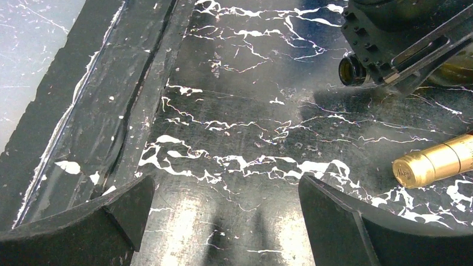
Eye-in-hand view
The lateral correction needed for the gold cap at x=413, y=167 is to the right.
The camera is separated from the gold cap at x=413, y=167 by 20.7 cm.
